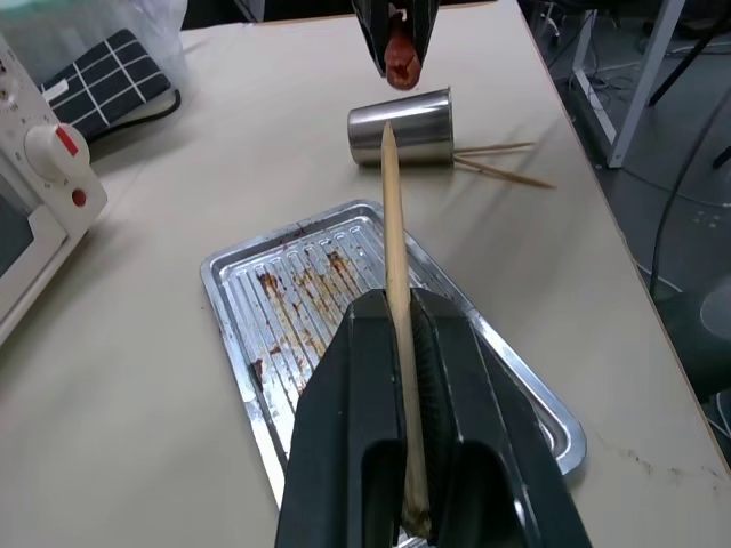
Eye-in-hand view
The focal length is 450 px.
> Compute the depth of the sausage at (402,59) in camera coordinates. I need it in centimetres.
17.6
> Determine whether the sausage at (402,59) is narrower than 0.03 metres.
yes
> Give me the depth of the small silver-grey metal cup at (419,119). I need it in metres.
0.341
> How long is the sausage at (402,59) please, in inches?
0.9
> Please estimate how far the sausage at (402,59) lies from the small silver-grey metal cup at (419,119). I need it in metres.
0.171
